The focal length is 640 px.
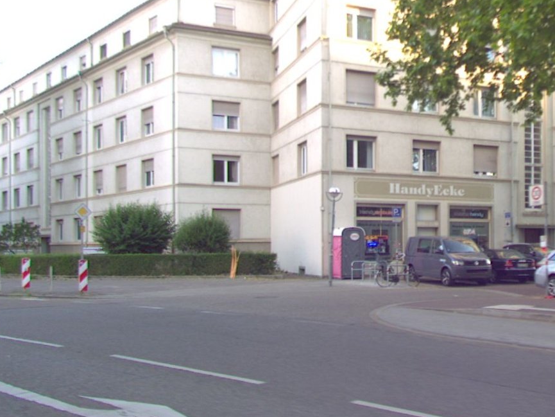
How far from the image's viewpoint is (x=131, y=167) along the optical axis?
4171 cm

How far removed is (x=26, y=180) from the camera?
58173mm

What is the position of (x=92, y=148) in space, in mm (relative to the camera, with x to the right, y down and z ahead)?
(-12372, -3896, 46961)

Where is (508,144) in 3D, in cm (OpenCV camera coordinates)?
(1218, -331, 3256)

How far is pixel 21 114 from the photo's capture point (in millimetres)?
59586

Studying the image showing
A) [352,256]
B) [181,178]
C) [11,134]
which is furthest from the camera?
[11,134]

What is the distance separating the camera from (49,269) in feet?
110

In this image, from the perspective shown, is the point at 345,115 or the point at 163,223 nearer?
the point at 345,115

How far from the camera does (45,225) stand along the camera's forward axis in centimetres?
5537

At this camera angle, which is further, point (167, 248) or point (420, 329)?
point (167, 248)

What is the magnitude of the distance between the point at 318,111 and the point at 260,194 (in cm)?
926

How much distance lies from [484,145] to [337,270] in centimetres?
1052

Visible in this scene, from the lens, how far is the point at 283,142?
35.8m

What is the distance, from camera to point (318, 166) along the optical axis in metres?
30.1

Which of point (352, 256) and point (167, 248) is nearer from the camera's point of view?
point (352, 256)

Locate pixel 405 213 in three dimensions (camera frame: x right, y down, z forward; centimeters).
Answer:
(622, 24, 3070)

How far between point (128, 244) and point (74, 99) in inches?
844

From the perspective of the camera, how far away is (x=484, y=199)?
3187cm

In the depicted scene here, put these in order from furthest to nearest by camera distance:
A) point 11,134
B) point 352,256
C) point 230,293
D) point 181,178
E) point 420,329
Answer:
point 11,134, point 181,178, point 352,256, point 230,293, point 420,329

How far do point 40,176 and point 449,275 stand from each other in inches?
1607

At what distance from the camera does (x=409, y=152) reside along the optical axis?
1218 inches

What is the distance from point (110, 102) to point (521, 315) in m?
36.7

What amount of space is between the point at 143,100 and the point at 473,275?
79.3ft
